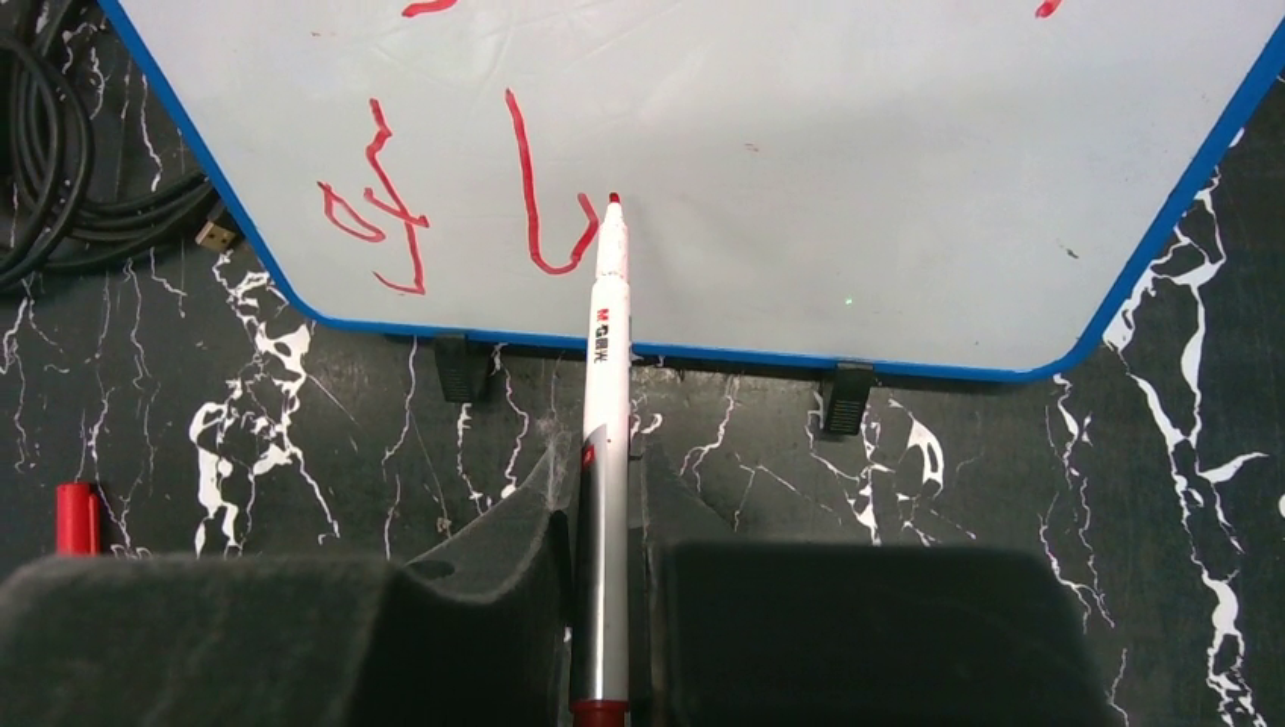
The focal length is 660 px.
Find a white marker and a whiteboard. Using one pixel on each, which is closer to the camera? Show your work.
White marker: at (596, 682), depth ~ 8.5 cm
Whiteboard: at (908, 173), depth ~ 18.0 cm
Comparison: 8.5 < 18.0
Closer to the camera: white marker
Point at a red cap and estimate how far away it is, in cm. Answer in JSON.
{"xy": [78, 500], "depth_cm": 29.4}
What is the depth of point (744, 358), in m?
0.241
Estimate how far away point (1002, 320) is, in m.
0.211
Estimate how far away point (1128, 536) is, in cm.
24.3
